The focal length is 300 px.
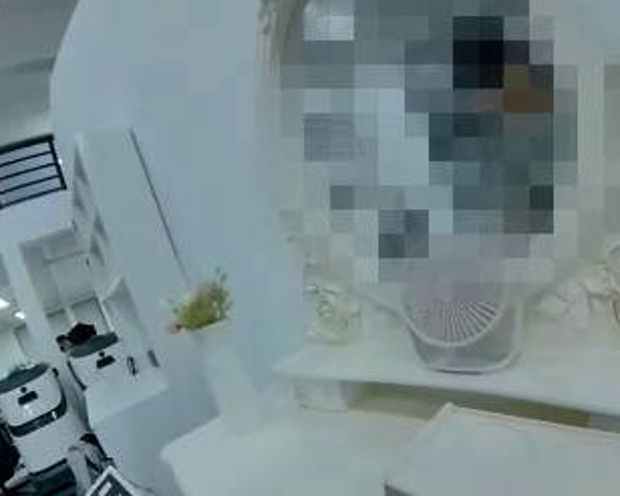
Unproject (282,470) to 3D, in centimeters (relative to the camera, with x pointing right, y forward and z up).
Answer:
(-2.5, 37.6, -33.0)

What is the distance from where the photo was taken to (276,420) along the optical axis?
0.545 m

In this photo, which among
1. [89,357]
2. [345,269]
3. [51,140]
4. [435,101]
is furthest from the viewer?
[51,140]

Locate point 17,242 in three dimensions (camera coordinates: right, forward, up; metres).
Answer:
(-2.907, 2.280, 0.296)

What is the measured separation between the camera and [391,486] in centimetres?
23.0

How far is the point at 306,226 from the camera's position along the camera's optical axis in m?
0.651

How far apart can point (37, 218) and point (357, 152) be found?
11.318ft

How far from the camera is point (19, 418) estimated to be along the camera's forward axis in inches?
51.49

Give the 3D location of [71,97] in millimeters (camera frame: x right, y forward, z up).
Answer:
(-1646, 1874, 1276)

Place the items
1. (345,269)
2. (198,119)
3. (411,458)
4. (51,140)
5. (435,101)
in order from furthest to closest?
(51,140), (198,119), (345,269), (435,101), (411,458)

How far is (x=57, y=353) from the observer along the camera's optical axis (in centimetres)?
219.6

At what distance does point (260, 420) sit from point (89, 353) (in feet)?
7.405

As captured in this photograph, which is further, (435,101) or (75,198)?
(75,198)

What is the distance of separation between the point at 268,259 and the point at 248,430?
1.375 ft

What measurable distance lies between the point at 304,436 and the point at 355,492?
180 millimetres

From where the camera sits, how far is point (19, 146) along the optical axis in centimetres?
266.3

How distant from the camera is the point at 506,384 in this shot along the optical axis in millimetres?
330

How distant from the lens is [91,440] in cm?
141.1

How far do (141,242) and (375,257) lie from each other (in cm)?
97.9

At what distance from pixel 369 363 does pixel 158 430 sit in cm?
99.5

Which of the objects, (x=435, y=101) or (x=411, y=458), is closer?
(x=411, y=458)

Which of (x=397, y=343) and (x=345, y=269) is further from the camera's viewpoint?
(x=345, y=269)

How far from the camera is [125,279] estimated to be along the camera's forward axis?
1.075m
